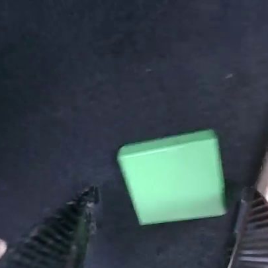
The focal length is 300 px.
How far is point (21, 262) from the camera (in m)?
0.088
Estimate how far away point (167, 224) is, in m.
0.143
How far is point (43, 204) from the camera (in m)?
0.145
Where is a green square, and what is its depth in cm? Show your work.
Location: (172, 174)
Edges: (126, 185), (222, 171)
Apparent span = sqrt((222 - 126)**2 + (185 - 171)**2) = 97 px
True span ~ 3.8 cm
Distance = focal length * true span / apparent span = 300 * 3.8 / 97 = 11.8 cm
